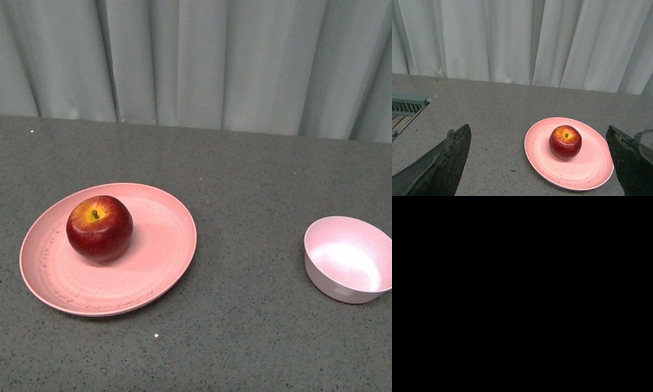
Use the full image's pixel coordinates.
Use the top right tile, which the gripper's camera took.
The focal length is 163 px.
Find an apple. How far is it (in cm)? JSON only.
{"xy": [565, 141], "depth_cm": 37.8}
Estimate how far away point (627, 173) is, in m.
0.08
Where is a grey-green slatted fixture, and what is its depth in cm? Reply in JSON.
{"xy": [406, 104], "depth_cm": 60.6}
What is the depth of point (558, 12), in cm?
57.4
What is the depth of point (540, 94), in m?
0.68
